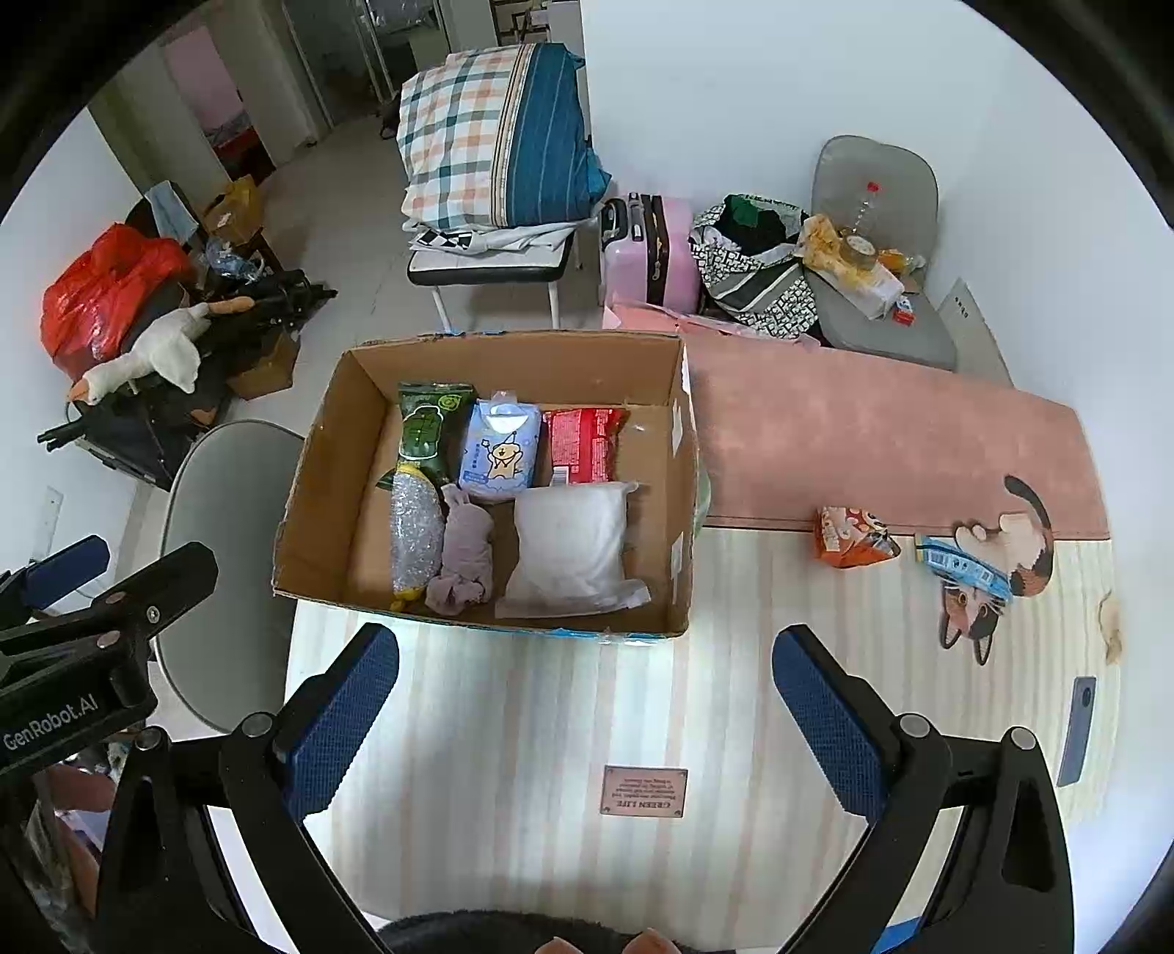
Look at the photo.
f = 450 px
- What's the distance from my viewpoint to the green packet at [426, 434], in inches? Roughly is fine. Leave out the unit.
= 16
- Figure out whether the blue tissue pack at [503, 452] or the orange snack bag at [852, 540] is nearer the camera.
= orange snack bag
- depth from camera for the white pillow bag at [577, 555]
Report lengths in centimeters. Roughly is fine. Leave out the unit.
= 35
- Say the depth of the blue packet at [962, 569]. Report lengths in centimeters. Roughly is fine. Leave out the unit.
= 36
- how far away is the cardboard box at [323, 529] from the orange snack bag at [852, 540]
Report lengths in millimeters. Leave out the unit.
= 487
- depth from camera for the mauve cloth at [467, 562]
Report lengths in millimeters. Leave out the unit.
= 377
